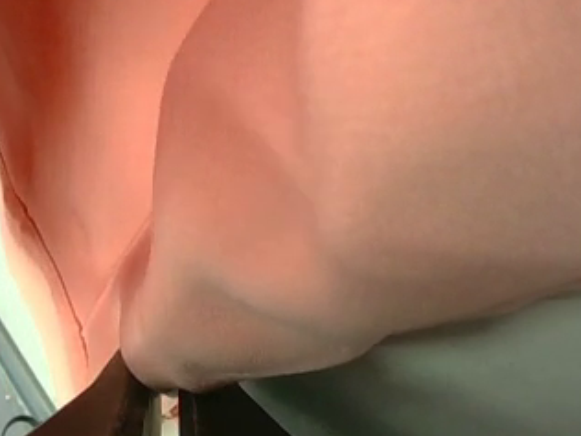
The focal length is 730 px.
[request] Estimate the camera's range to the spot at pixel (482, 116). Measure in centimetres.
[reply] 6.3 centimetres
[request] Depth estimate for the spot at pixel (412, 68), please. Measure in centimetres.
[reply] 6.5 centimetres
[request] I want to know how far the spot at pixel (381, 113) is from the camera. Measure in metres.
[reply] 0.067 metres
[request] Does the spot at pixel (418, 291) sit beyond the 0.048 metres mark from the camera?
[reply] Yes
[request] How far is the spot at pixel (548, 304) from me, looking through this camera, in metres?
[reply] 0.071 metres
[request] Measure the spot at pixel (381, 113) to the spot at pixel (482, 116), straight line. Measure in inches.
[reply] 0.3 inches
